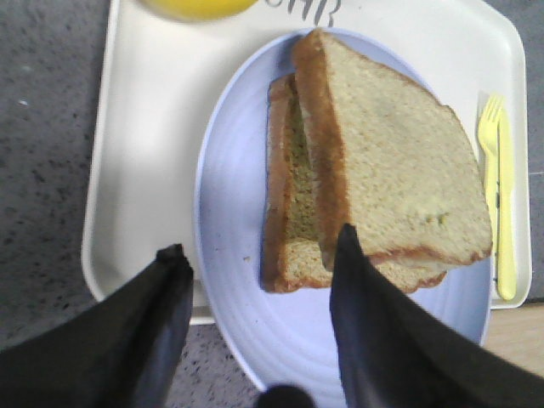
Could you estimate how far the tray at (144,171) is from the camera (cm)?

20.8

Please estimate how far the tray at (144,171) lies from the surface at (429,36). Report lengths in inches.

10.6

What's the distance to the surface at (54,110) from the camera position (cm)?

18.9

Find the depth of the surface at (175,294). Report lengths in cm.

10.4

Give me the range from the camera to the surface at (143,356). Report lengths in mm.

83

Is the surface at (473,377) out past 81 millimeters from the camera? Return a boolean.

false

